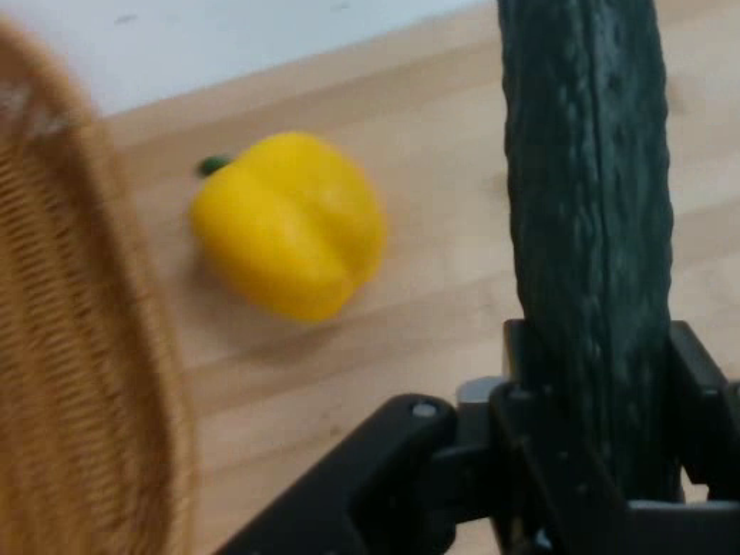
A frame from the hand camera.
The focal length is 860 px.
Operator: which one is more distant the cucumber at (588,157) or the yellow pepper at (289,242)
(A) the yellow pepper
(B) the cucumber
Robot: A
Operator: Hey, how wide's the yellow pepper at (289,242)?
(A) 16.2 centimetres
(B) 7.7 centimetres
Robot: B
